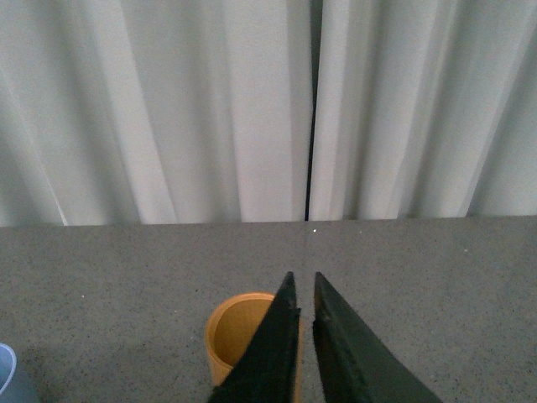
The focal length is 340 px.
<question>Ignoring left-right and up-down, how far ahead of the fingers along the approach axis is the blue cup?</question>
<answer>0.084 m</answer>
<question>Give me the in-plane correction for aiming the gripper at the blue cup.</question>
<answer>left 0.214 m / down 0.198 m</answer>
